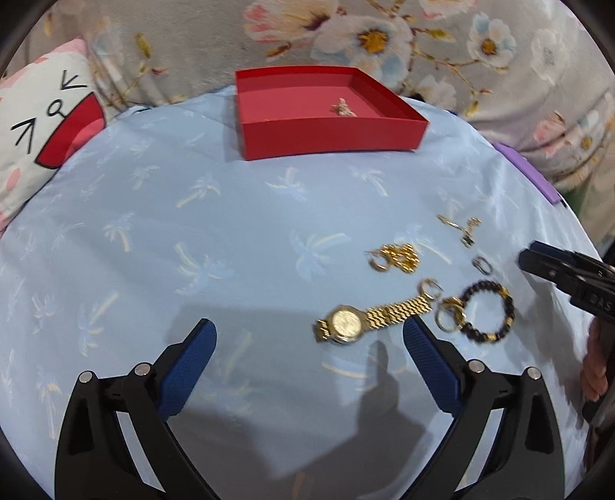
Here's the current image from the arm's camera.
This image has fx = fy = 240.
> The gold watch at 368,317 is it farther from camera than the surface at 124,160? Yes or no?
no
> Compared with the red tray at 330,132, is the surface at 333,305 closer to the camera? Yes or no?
yes
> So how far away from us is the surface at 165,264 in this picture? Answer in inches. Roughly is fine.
6in
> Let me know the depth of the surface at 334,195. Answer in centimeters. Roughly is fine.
21cm
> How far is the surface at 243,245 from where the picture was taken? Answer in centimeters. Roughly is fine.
17cm
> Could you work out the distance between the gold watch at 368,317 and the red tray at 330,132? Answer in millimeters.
201mm
